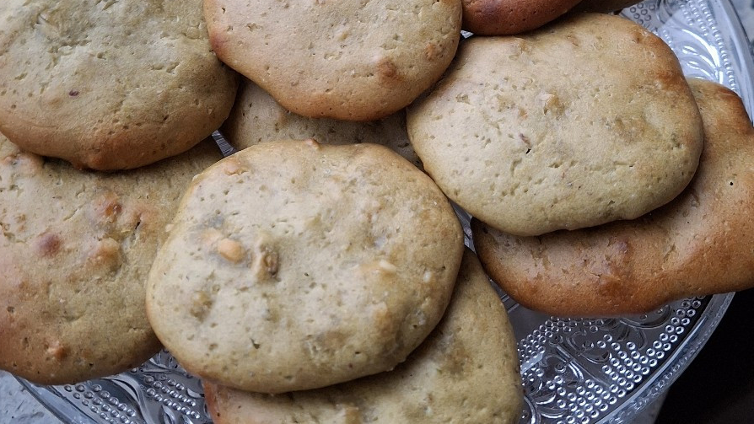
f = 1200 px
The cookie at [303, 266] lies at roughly 308 millimeters from the camera.
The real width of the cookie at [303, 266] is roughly 83 millimeters.
